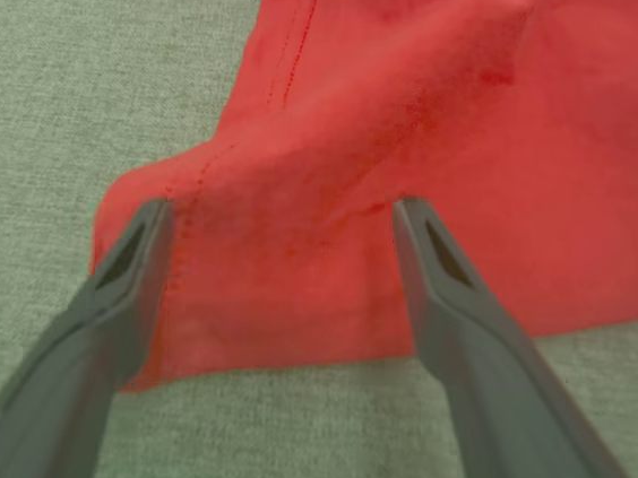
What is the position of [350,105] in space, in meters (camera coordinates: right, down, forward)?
(0.007, -0.029, 0.119)

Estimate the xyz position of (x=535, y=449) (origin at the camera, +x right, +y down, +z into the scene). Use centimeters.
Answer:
(2.5, 2.5, 6.7)

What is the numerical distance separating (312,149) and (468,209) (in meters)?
0.045

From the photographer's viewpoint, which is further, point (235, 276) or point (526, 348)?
point (235, 276)

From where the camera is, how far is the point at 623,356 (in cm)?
12.9

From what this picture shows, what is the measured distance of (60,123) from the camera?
14.4cm

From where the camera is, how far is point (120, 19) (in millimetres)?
166

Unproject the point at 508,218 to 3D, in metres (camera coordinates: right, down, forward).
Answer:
(0.046, -0.005, 0.137)

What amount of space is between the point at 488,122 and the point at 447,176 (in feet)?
0.067

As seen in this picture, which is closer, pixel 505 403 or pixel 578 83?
pixel 505 403

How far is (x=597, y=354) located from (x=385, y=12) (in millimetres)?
98

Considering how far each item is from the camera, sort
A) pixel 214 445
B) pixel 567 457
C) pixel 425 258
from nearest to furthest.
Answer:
pixel 567 457
pixel 425 258
pixel 214 445

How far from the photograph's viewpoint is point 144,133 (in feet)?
0.476

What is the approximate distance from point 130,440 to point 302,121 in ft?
0.247

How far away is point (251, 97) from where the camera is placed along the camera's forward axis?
0.148 m

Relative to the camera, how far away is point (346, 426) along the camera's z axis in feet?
0.386

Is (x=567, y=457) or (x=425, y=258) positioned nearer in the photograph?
(x=567, y=457)

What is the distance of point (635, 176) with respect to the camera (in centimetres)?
14.5

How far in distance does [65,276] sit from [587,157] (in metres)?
0.134

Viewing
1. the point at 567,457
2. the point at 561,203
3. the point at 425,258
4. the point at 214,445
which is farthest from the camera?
the point at 561,203

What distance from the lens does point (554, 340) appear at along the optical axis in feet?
0.428

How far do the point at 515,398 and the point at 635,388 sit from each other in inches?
2.79

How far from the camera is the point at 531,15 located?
0.137 m
